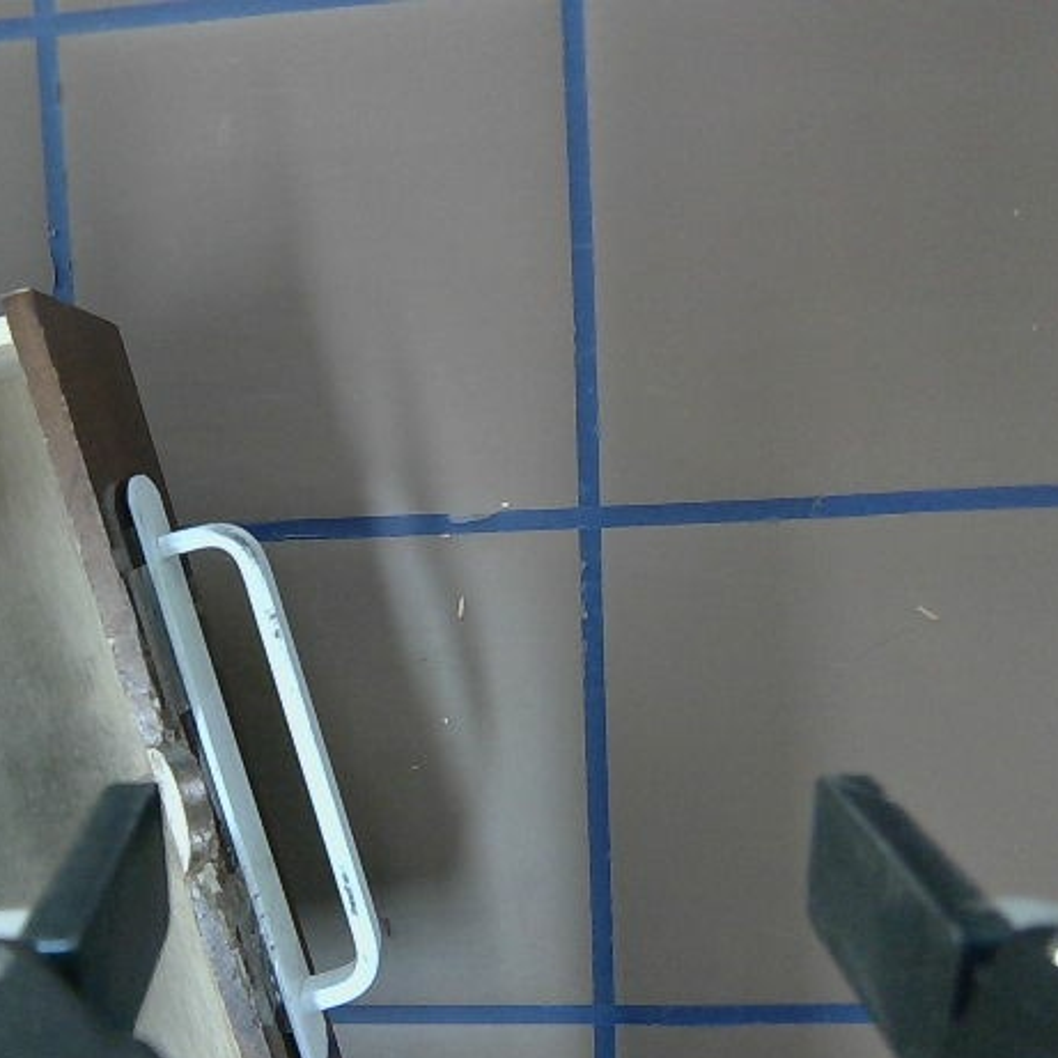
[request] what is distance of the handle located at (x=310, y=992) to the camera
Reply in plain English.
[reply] The estimated depth of the handle located at (x=310, y=992) from the camera is 34.8 cm.
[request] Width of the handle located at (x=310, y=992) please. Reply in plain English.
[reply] The true width of the handle located at (x=310, y=992) is 3.5 cm.
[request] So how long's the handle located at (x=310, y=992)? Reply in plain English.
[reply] The overall length of the handle located at (x=310, y=992) works out to 16.0 cm.
